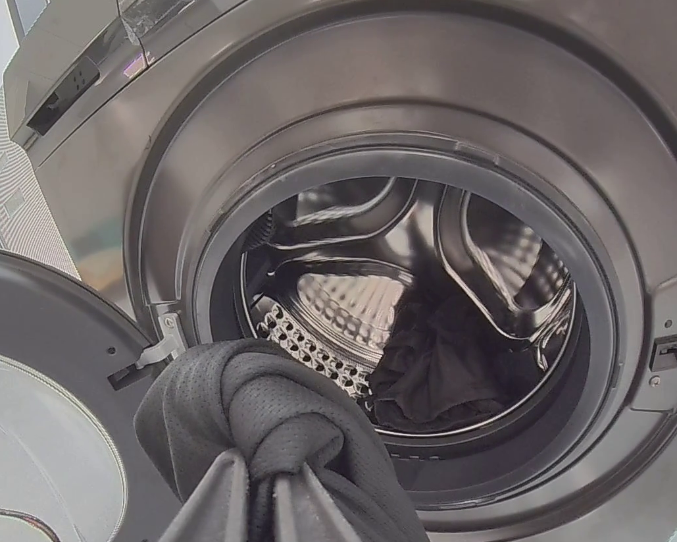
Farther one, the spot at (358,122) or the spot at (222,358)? The spot at (358,122)
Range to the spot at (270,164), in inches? 7.8 in
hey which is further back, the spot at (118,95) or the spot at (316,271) The spot at (316,271)
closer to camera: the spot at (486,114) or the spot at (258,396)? The spot at (258,396)
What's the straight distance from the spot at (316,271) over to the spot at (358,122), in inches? 16.1 in
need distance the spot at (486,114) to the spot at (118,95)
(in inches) 9.2 in
